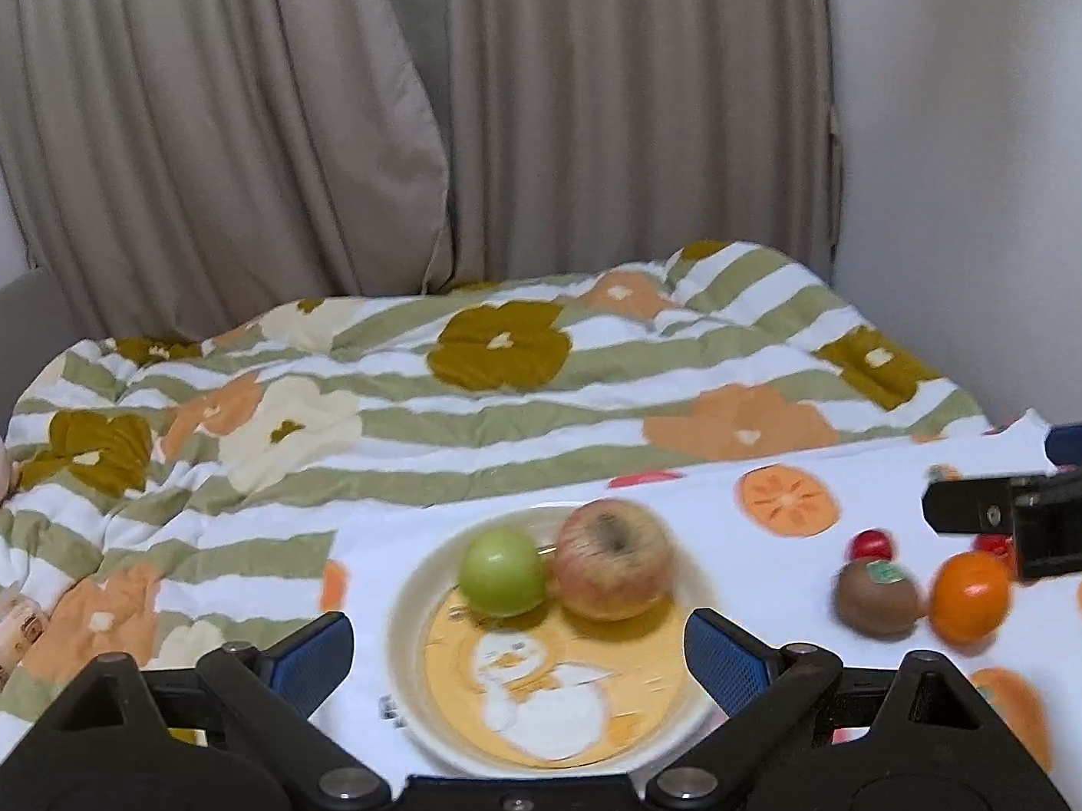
Q: What's the grasp width for the small green fruit at pixel [499, 571]?
A: 5.1 centimeters wide.
Q: Work out how far the smooth orange at pixel [969, 601] is from the camera's viewpoint.
A: The camera is 26.7 centimeters from the smooth orange at pixel [969, 601].
Q: I'm wondering how far the small green fruit at pixel [499, 571] is from the smooth orange at pixel [969, 601].
A: The distance is about 29.6 centimeters.
